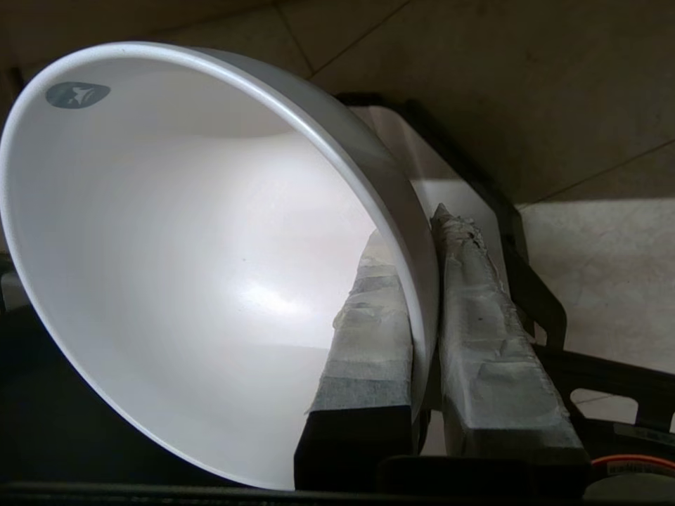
### how far away is point <301, 46> from the camera in this shot
Give it in centimetres. Roughly is fine. Just the number.
69

### Tell me the distance from the viewpoint to point <600, 270>. Give it in centimetres. Roughly is fine. Just the number.
60

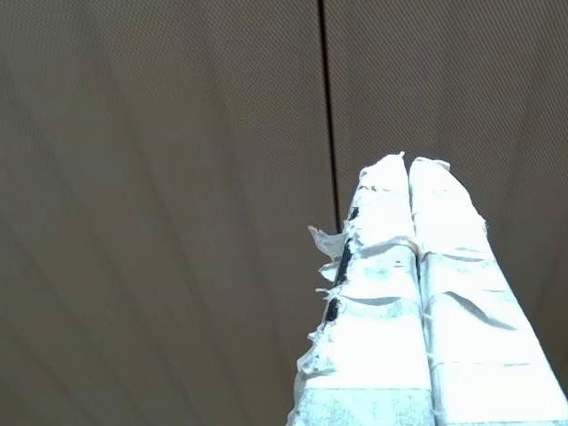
### how far away is point <478, 70> from the camera in this shot
Give it in centimetres. Roughly is fine. Just the number.
45

### Tell me the distance from the viewpoint to the ribbed door at <44, 152>. Give it in centimetres. Roughly is fine. Just the number.
51

